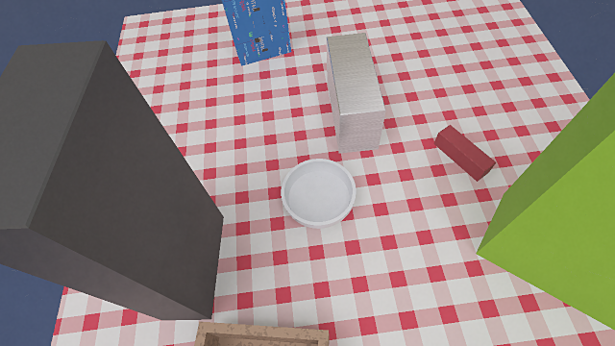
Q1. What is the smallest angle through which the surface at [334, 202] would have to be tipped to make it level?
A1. 0°

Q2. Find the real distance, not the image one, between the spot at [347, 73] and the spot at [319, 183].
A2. 10 centimetres

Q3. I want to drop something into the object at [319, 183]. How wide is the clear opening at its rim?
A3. 6 centimetres

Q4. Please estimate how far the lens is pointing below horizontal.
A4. 59°

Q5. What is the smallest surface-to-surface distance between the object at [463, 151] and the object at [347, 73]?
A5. 6 centimetres

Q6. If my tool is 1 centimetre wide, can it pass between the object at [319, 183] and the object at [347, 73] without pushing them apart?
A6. Yes

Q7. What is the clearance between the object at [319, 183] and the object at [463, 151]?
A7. 10 centimetres

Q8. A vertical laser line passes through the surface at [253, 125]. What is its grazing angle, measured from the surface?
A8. 90°

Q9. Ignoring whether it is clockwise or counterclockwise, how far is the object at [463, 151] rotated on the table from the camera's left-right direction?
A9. 54°

